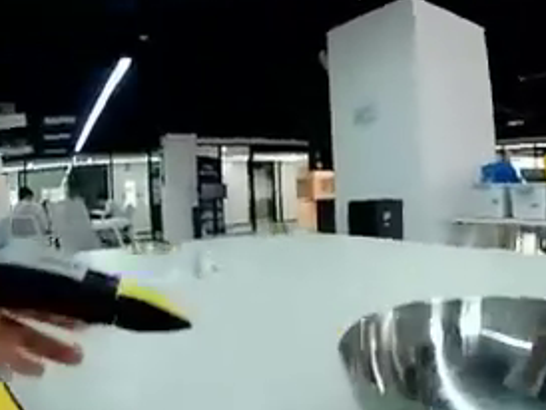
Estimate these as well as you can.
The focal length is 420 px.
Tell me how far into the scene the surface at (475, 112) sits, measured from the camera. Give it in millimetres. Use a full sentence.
From the viewpoint of this photo, the surface at (475, 112) is 3166 mm away.
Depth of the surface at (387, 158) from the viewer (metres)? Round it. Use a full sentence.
The surface at (387, 158) appears at a camera distance of 3.15 m.
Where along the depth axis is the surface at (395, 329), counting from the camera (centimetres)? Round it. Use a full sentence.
Along the camera's viewing axis, the surface at (395, 329) is 27 cm out.
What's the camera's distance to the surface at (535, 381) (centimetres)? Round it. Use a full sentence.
Relative to the camera, the surface at (535, 381) sits at a depth of 21 cm.
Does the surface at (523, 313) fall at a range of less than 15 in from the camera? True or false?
true
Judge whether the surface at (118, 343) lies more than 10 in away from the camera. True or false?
true
